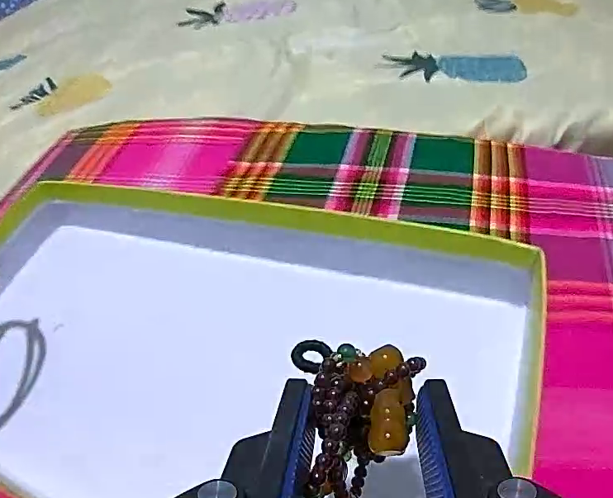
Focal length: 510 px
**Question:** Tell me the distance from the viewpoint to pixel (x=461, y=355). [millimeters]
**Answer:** approximately 193 millimeters

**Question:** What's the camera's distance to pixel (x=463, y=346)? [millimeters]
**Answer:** approximately 196 millimeters

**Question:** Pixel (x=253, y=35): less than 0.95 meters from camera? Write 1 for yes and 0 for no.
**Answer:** 1

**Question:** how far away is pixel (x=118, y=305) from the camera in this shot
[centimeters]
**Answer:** approximately 23.9 centimeters

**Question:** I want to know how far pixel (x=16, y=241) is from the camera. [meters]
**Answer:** approximately 0.269 meters

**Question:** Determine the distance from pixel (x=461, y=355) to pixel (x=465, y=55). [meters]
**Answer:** approximately 0.487 meters

